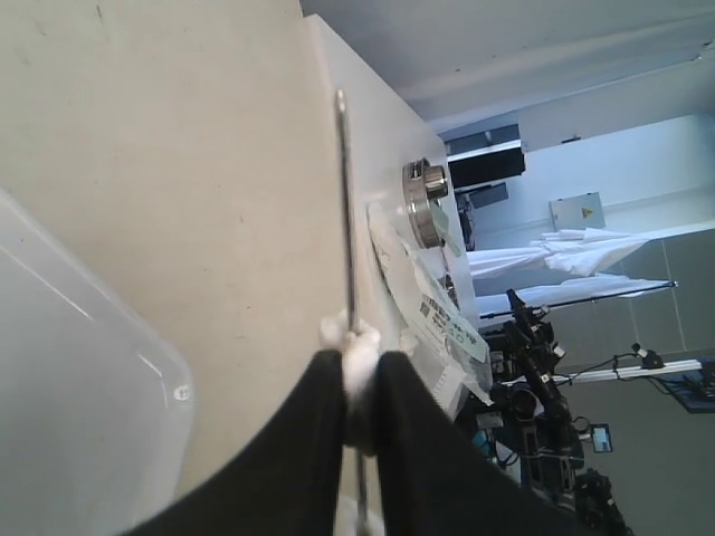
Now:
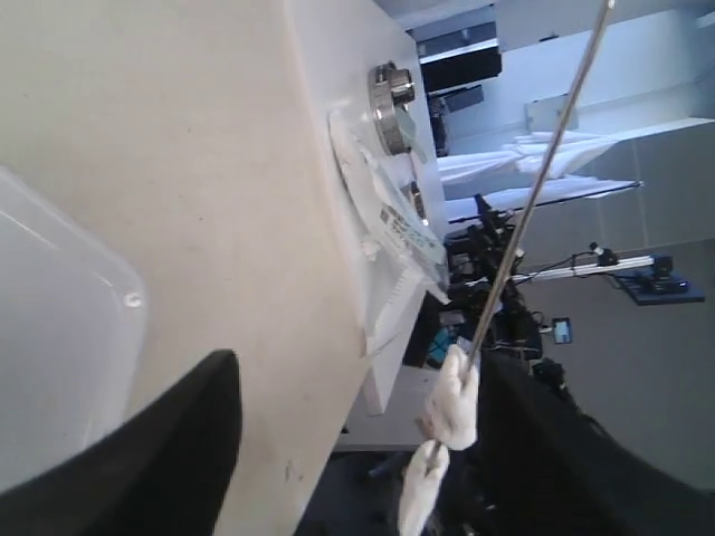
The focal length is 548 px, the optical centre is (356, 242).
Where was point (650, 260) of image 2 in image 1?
[697, 364]
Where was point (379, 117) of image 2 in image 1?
[413, 211]
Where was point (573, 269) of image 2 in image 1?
[616, 372]
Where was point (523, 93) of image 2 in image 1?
[547, 191]
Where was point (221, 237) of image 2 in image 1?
[267, 327]
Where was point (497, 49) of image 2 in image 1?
[520, 150]
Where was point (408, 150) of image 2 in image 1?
[442, 243]
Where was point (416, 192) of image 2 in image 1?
[449, 286]
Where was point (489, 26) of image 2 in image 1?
[512, 128]
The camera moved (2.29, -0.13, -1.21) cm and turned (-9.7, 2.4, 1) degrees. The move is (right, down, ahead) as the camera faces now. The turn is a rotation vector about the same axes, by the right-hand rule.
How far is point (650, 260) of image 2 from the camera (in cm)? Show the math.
In image 1: (697, 364)
Lens distortion: small
Without the rotation = (697, 364) rotated by (9.7, -2.4, -1) degrees = (660, 262)
Shift in x = 660 - 650 = 10 px
Pixels from centre = 660 - 356 = 304 px
Depth = (focal length · move right - pixels from centre · move ahead) / shift = (548 · 2.29 - 304 · (-1.21)) / 10 = (1254.92 - (-367.84)) / 10 = 1622.76 / 10 = 162.3 cm
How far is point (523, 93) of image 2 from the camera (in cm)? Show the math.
In image 1: (547, 191)
Lens distortion: small
Without the rotation = (547, 191) rotated by (9.7, -2.4, -1) degrees = (525, 93)
Shift in x = 525 - 523 = 2 px, too small to triangulate
Estimated depth ≈ 566.5 cm
